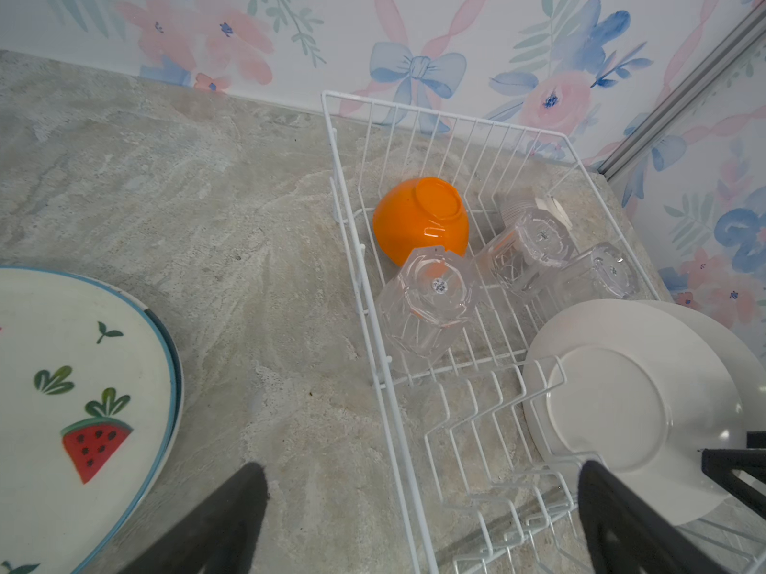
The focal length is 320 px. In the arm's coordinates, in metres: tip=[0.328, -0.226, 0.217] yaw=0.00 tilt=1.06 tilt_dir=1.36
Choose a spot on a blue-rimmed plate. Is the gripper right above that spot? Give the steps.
Blue-rimmed plate: pixel (73, 355)
Where the gripper would land: (326, 500)
Gap right in the image ≈ -0.184 m
Gap up in the image ≈ 0.078 m
Image right, in the arm's axes = (cos(yaw), sin(yaw)) = (cos(0.00), sin(0.00)) = (1.000, 0.000)
Image up, in the arm's axes = (-sin(yaw), cos(yaw)) = (0.000, 1.000)
Move = gap right × image right + gap up × image up = -0.184 × (1.000, 0.000) + 0.078 × (0.000, 1.000) = (-0.184, 0.078) m
Goal = tip + move = (0.328, -0.226) + (-0.184, 0.078) = (0.144, -0.148) m
Distance to move = √((-0.184)² + 0.078²) = 0.200 m
Lined up (within 0.02 m)? 0.200 ≥ 0.02, so no
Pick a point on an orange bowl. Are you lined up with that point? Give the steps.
Orange bowl: pixel (422, 216)
Where the gripper would land: (326, 500)
Gap right in the image ≈ 0.050 m
Gap up in the image ≈ 0.233 m
Image right, in the arm's axes = (cos(yaw), sin(yaw)) = (cos(0.00), sin(0.00)) = (1.000, 0.000)
Image up, in the arm's axes = (-sin(yaw), cos(yaw)) = (0.000, 1.000)
Move = gap right × image right + gap up × image up = 0.050 × (1.000, 0.000) + 0.233 × (0.000, 1.000) = (0.050, 0.233) m
Goal = tip + move = (0.328, -0.226) + (0.050, 0.233) = (0.378, 0.007) m
Distance to move = √(0.050² + 0.233²) = 0.238 m
Lined up (within 0.02 m)? 0.238 ≥ 0.02, so no
